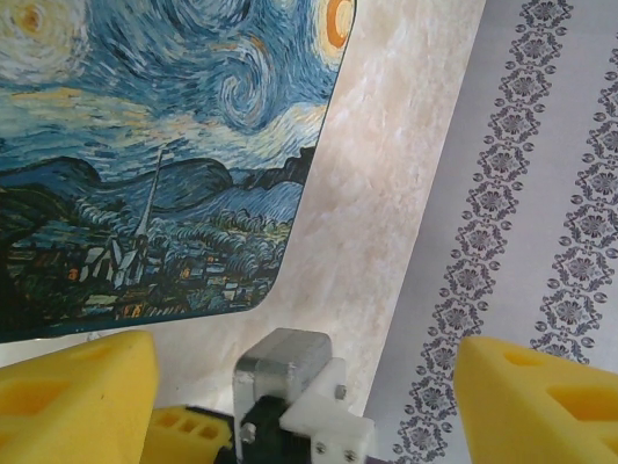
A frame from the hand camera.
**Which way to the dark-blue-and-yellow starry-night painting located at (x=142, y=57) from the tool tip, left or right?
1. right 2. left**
2

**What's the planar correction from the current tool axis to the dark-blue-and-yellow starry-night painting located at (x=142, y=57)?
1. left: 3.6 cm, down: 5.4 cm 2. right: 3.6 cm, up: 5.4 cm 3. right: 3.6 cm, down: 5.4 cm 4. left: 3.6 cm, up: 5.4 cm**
4

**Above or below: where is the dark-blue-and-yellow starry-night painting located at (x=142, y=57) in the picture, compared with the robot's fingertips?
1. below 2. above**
2

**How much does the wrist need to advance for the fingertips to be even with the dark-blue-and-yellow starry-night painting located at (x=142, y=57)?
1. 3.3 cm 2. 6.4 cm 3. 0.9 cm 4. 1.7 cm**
1

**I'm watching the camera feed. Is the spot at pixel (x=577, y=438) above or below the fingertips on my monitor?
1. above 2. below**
2

